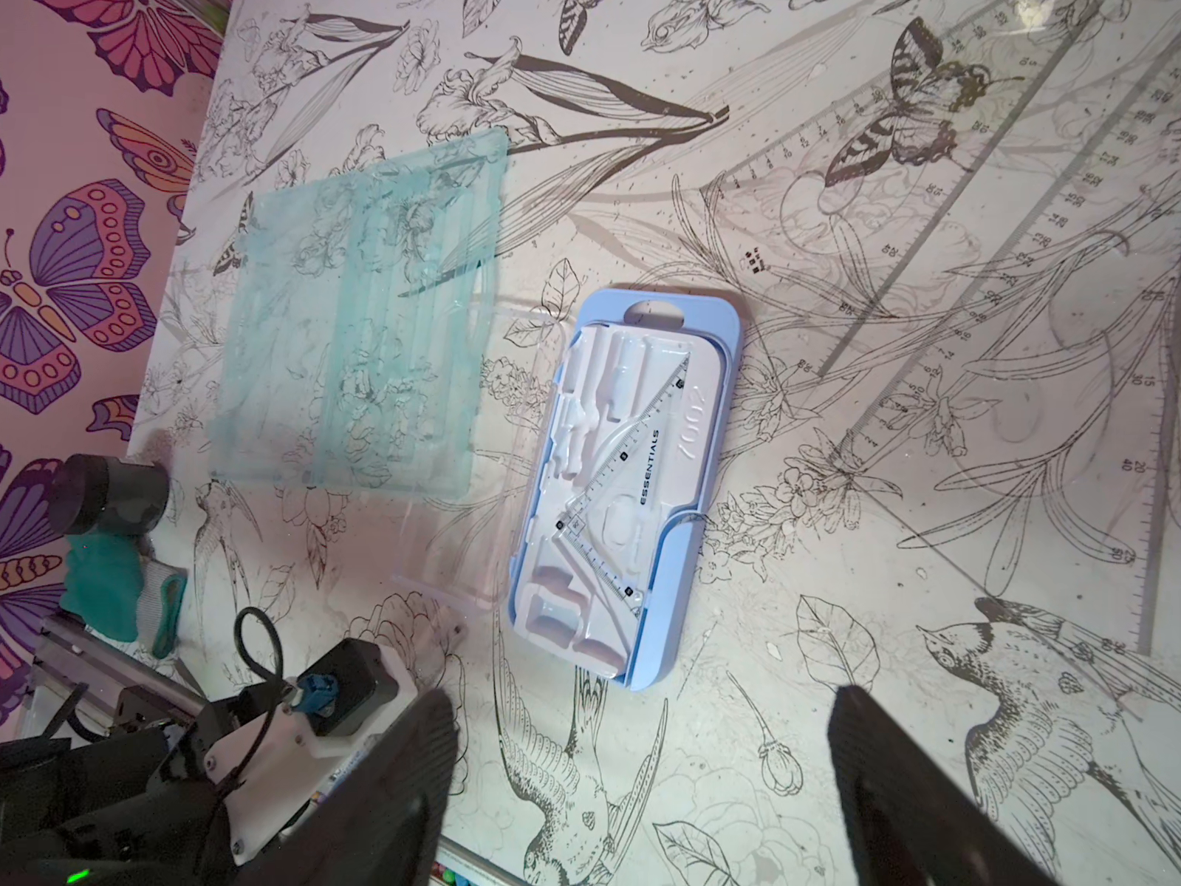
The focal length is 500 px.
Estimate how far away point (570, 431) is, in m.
0.294
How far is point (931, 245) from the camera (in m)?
0.244
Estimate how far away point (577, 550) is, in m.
0.286
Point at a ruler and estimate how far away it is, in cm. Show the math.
Location: (1063, 321)
Edges: (983, 581), (1166, 47)
Apparent size = sqrt((1166 - 983)^2 + (581 - 47)^2) = 564 px
Real size: about 23.2 cm
Distance = focal length * real size / apparent size = 500 * 23.2 / 564 = 20.6 cm
